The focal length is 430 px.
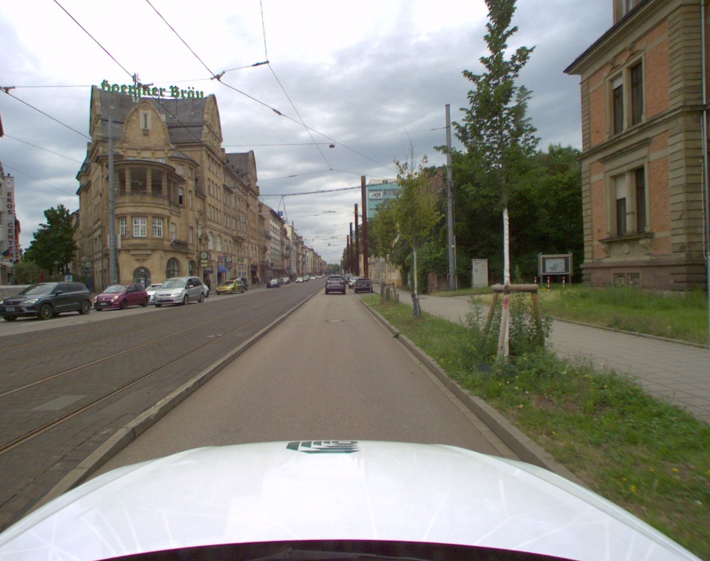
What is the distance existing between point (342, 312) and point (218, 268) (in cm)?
3598

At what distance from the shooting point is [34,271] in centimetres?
3313

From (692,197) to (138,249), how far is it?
1508 inches

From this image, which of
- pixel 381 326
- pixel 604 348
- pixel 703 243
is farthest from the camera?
pixel 703 243

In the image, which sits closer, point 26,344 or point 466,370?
point 466,370

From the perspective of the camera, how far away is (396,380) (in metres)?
6.63

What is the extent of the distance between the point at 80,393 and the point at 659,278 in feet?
61.7

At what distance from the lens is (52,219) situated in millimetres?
58225

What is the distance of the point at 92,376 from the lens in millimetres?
6238

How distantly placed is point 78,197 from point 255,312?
208 feet

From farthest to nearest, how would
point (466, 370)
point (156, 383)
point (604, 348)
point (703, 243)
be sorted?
point (703, 243)
point (604, 348)
point (466, 370)
point (156, 383)

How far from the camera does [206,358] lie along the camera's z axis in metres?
7.57

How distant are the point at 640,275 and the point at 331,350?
14677 mm

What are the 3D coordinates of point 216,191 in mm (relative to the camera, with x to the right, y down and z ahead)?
(-20140, -12606, 60774)

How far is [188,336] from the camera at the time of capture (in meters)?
10.7

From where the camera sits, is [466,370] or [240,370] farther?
[240,370]

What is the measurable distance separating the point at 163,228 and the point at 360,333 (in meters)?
34.0

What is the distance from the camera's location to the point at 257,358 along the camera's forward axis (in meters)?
8.21

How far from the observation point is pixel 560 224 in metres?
31.0

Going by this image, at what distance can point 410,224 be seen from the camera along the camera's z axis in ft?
46.8

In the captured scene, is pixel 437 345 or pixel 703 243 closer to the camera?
pixel 437 345

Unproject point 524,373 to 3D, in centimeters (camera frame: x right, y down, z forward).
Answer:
(208, 115, 570)

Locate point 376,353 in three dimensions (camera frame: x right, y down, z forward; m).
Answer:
(0.40, 1.47, 8.91)
